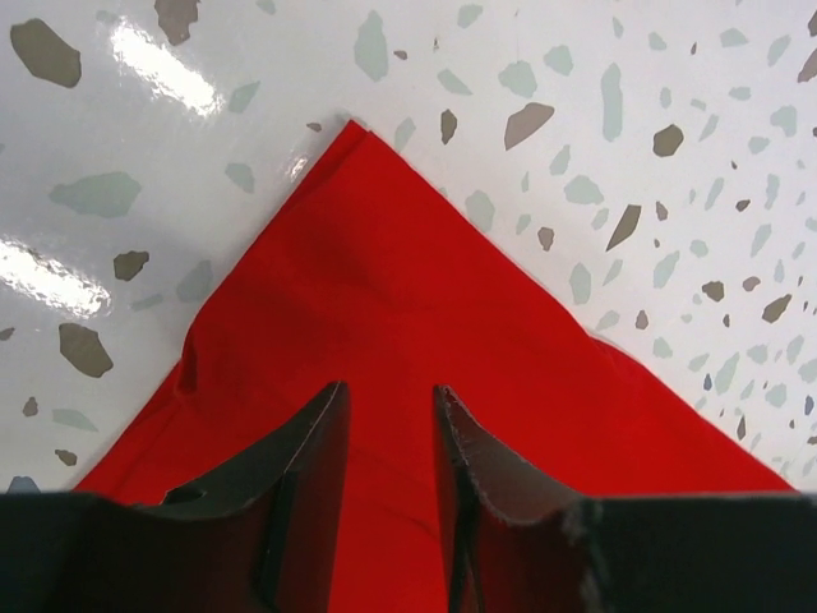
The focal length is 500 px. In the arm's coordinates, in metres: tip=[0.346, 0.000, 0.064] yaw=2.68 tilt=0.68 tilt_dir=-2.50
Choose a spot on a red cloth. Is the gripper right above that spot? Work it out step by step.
Red cloth: pixel (370, 287)
Going straight down, the gripper lands at: (346, 339)
Gap right in the picture ≈ 0.011 m
Gap up in the picture ≈ 0.021 m
Picture right, in the arm's axes = (cos(yaw), sin(yaw)) = (cos(2.68), sin(2.68)) = (-0.895, 0.445)
Picture up, in the arm's axes = (-sin(yaw), cos(yaw)) = (-0.445, -0.895)
Move = gap right · picture right + gap up · picture up = 0.011 · (-0.895, 0.445) + 0.021 · (-0.445, -0.895) = (-0.019, -0.014) m
Target = tip + move = (0.346, 0.000) + (-0.019, -0.014) = (0.327, -0.014) m
Length of the move = √((-0.019)² + (-0.014)²) = 0.024 m
Lined up (within 0.02 m)? 0.024 ≥ 0.02, so no
